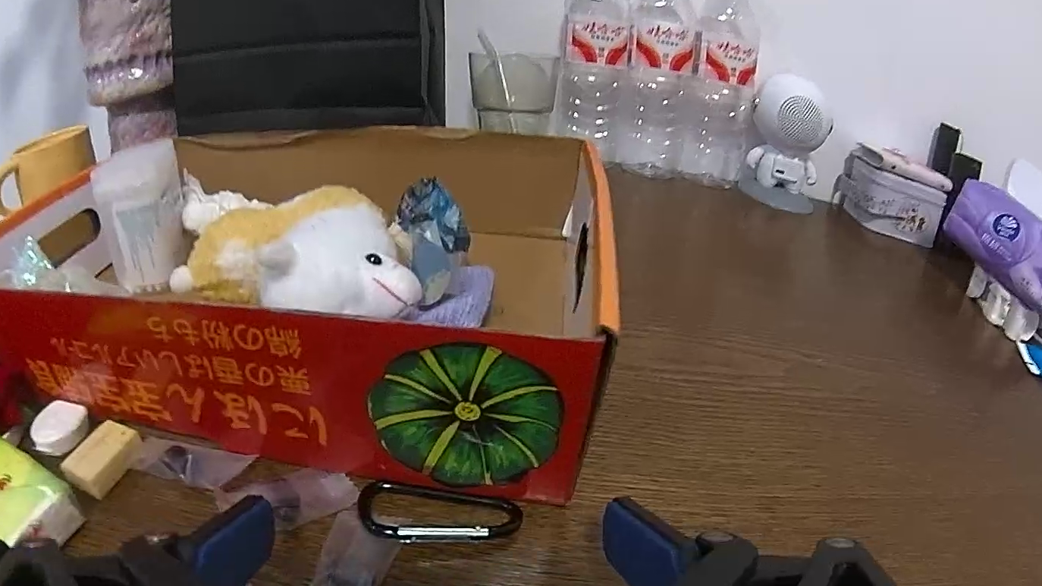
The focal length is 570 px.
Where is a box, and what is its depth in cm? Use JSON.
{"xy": [488, 410], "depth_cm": 16.7}
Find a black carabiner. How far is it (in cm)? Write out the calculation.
Position in the image: (408, 533)
Endpoints: (358, 506), (517, 529)
Size in pixels = sqrt((517 - 358)^2 + (529 - 506)^2) = 161 px
True size ≈ 5.5 cm
Depth = focal length * true size / size in pixels = 570 * 5.5 / 161 = 19.5 cm
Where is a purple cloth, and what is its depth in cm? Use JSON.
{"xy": [467, 304], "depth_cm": 26.6}
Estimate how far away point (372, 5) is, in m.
0.398
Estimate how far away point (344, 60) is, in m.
0.431
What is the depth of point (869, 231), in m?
0.446
